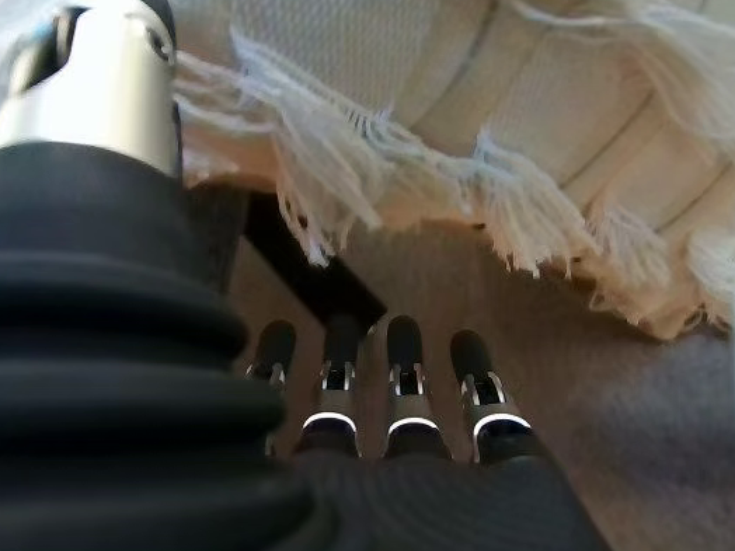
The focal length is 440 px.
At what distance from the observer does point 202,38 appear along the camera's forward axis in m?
0.095

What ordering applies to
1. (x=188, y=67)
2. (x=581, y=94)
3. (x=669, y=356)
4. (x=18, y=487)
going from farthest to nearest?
(x=669, y=356)
(x=581, y=94)
(x=188, y=67)
(x=18, y=487)

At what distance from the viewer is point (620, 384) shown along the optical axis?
27.2cm

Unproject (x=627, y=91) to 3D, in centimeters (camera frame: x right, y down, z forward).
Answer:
(8.1, -5.8, 13.8)

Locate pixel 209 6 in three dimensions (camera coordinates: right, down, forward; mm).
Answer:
(-35, -59, 92)

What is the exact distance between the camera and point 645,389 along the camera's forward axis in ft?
0.879

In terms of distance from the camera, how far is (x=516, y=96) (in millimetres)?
129

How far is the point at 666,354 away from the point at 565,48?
212 mm

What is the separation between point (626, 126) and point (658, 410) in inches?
7.49

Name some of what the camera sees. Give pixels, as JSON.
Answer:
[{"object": "dark sofa leg", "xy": [291, 241]}]

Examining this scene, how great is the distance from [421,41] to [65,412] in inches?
4.26

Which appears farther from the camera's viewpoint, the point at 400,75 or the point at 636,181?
the point at 636,181

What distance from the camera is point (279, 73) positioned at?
0.335 feet

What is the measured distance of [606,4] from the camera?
116mm

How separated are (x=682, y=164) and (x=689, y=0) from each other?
0.177 feet

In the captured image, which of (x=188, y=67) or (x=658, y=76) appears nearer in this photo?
(x=188, y=67)

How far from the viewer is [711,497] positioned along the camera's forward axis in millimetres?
254

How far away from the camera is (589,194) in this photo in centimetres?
15.9
